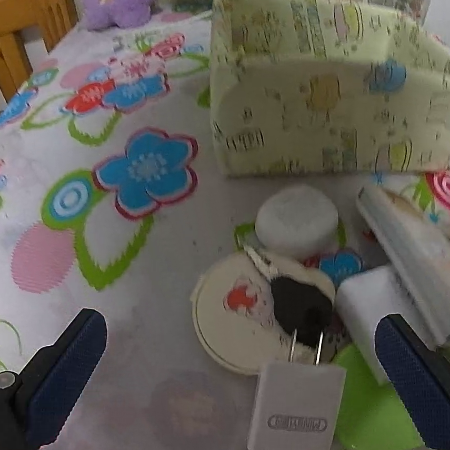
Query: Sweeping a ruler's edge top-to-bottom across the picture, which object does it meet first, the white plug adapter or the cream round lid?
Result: the cream round lid
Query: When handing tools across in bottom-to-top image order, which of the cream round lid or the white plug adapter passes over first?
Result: the white plug adapter
